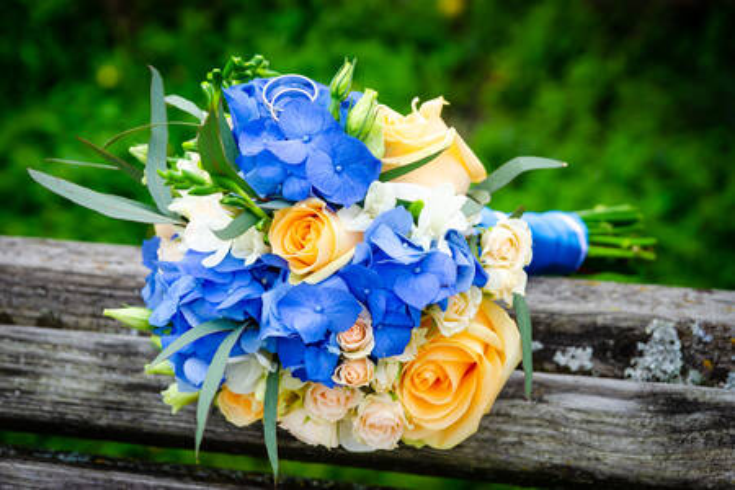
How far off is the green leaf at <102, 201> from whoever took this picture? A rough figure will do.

Around 15 in

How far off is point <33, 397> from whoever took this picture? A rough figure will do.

Around 19 in

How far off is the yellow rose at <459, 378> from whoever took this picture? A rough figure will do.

Around 15 in

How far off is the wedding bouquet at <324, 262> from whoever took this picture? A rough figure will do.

Around 14 in

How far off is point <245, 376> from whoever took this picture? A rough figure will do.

Around 15 in

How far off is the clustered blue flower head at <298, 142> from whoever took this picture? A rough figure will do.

Around 14 in

